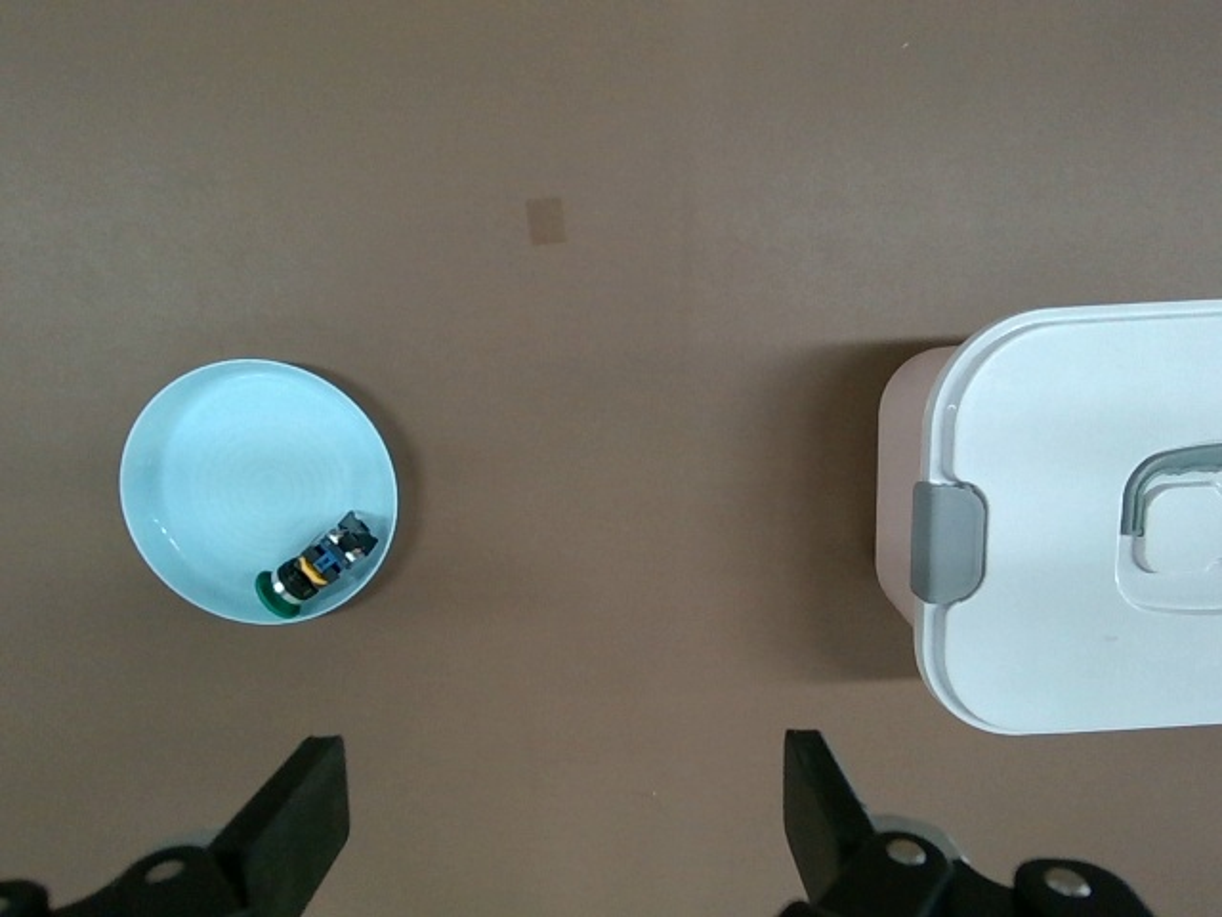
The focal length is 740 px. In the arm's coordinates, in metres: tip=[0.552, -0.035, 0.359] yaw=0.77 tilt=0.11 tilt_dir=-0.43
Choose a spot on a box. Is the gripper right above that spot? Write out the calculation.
Box: pixel (1070, 518)
Going straight down, the gripper lands at: (580, 455)
Gap right in the image ≈ 0.258 m
Gap up in the image ≈ -0.012 m
Image right, in the arm's axes = (cos(yaw), sin(yaw)) = (cos(0.77), sin(0.77)) = (0.718, 0.696)
Image up, in the arm's axes = (-sin(yaw), cos(yaw)) = (-0.696, 0.718)
Move = gap right × image right + gap up × image up = 0.258 × (0.718, 0.696) + (-0.012) × (-0.696, 0.718) = (0.194, 0.171) m
Target = tip + move = (0.552, -0.035) + (0.194, 0.171) = (0.746, 0.136) m
Length of the move = √(0.194² + 0.171²) = 0.259 m
Lined up (within 0.02 m)? 0.259 ≥ 0.02, so no
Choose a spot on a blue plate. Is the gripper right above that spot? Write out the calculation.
Blue plate: pixel (212, 480)
Going straight down, the gripper lands at: (580, 455)
Gap right in the image ≈ -0.258 m
Gap up in the image ≈ -0.012 m
Image right, in the arm's axes = (cos(yaw), sin(yaw)) = (cos(0.77), sin(0.77)) = (0.718, 0.696)
Image up, in the arm's axes = (-sin(yaw), cos(yaw)) = (-0.696, 0.718)
Move = gap right × image right + gap up × image up = -0.258 × (0.718, 0.696) + (-0.012) × (-0.696, 0.718) = (-0.177, -0.188) m
Target = tip + move = (0.552, -0.035) + (-0.177, -0.188) = (0.375, -0.223) m
Length of the move = √((-0.177)² + (-0.188)²) = 0.258 m
Lined up (within 0.02 m)? 0.258 ≥ 0.02, so no
